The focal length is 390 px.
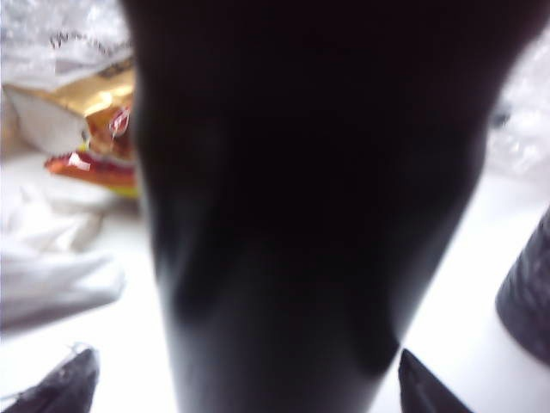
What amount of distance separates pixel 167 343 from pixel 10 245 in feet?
0.326

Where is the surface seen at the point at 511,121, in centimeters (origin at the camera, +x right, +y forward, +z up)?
(25.0, 42.7, 9.3)

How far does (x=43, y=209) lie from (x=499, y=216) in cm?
34.9

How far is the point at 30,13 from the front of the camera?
307mm

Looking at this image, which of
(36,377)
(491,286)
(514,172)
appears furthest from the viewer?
(514,172)

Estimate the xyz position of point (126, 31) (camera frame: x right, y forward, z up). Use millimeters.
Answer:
(-138, 347, 156)

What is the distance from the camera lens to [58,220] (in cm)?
25.3

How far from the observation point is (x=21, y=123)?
0.330 meters

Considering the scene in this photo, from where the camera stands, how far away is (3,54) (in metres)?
0.305

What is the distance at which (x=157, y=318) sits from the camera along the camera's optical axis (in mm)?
225

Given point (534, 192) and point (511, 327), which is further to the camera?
point (534, 192)

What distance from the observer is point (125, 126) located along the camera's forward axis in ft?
0.840

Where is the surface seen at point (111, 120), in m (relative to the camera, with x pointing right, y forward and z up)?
(-0.114, 0.262, 0.058)

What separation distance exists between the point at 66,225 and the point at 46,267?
44mm

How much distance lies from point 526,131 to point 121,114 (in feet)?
1.334

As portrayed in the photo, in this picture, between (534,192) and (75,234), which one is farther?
(534,192)

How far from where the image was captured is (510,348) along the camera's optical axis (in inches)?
9.10

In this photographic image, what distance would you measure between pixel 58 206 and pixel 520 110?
1.479 ft

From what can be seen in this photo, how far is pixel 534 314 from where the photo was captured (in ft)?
0.722

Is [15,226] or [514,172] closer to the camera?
[15,226]

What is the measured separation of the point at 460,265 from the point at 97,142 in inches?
10.39

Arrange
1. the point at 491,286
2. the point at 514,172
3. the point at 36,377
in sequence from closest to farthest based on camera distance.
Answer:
1. the point at 36,377
2. the point at 491,286
3. the point at 514,172

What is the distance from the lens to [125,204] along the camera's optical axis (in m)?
0.296
